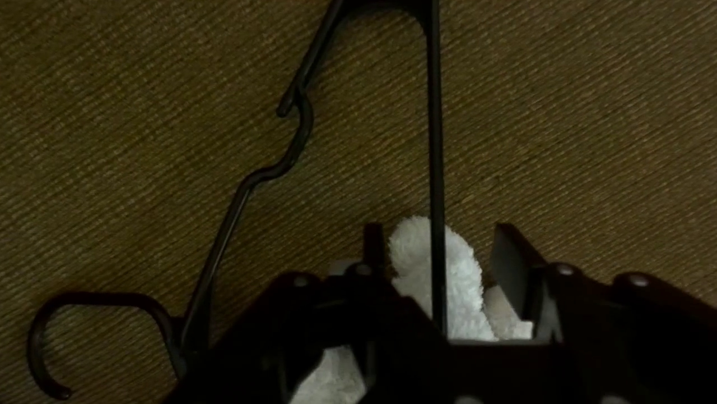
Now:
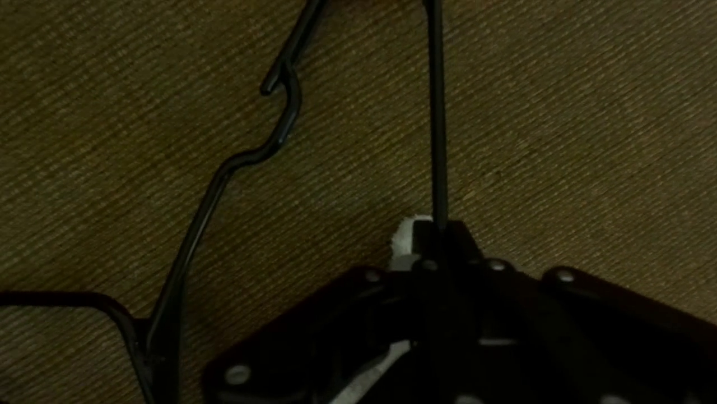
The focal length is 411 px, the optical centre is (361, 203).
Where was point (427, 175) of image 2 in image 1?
[426, 179]
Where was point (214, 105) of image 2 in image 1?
[230, 112]
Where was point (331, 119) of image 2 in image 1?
[336, 126]
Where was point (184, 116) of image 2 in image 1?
[203, 123]
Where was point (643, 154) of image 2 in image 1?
[648, 161]
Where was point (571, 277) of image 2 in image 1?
on the gripper
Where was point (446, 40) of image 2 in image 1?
[446, 51]
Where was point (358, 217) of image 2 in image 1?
[360, 218]
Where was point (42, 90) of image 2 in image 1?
[82, 100]
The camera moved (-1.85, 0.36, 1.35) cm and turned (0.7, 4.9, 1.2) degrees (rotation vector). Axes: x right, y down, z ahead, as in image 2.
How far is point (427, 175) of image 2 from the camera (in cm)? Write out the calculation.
Match in image 1: (426, 179)
Lens distortion: small
Corrected for the turn = (426, 179) rotated by (-0.7, -4.9, -1.2) degrees = (390, 183)
Shift in x = 390 - 427 = -37 px
Pixels from centre = 390 - 361 = 29 px
Depth = (focal length * move right - pixels from centre * move ahead) / shift = (411 * (-1.85) - 29 * 1.35) / (-37) = (-760.35 - 39.15) / (-37) = -799.5 / (-37) = 21.6 cm
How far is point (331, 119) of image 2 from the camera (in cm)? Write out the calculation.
Match in image 1: (336, 126)
Lens distortion: small
Corrected for the turn = (336, 126) rotated by (-0.7, -4.9, -1.2) degrees = (299, 131)
Shift in x = 299 - 331 = -32 px
Pixels from centre = 299 - 361 = -62 px
Depth = (focal length * move right - pixels from centre * move ahead) / shift = (411 * (-1.85) - (-62) * 1.35) / (-32) = (-760.35 - (-83.7)) / (-32) = -676.65 / (-32) = 21.1 cm
